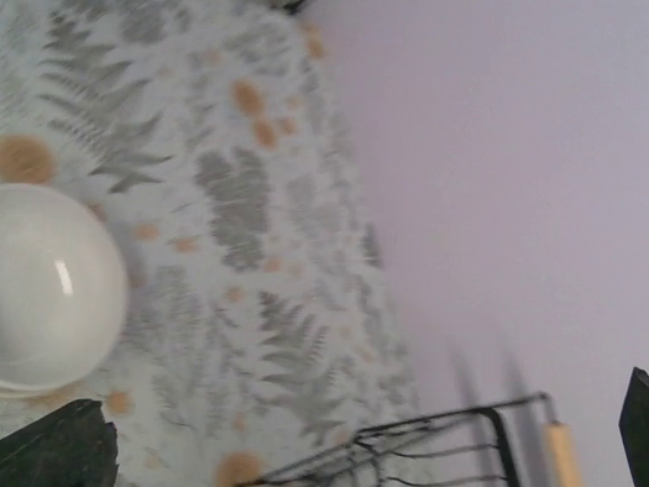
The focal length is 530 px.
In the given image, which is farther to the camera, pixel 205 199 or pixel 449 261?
pixel 449 261

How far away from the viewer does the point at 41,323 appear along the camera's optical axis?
1.146 ft

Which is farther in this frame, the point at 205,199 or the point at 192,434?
the point at 205,199

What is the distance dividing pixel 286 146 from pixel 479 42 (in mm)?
228

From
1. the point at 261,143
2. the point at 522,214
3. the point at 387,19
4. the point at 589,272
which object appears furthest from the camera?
the point at 387,19

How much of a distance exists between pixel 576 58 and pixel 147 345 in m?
0.44

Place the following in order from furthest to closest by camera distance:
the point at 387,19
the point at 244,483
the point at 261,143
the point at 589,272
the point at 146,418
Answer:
the point at 387,19 > the point at 261,143 > the point at 589,272 > the point at 244,483 > the point at 146,418

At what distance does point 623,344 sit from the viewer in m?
0.46

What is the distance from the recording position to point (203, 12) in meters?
0.55

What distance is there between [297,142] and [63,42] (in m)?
0.25

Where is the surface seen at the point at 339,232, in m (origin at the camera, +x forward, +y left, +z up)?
(0.603, -0.018, 0.012)

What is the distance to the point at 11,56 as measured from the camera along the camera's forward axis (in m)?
0.40

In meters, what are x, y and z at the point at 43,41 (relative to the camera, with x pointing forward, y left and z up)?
(0.416, 0.215, 0.155)

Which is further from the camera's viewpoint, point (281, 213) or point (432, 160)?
point (432, 160)

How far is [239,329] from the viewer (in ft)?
1.55

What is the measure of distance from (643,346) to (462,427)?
0.22m

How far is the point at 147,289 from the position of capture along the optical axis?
0.42 meters

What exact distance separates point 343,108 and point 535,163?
0.866 feet

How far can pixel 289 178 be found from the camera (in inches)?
22.45

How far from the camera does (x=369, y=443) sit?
54.4 cm

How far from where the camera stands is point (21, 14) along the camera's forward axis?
1.343 ft

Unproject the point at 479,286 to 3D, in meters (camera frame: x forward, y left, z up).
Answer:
(0.555, -0.164, -0.045)

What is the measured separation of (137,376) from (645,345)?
1.374 ft
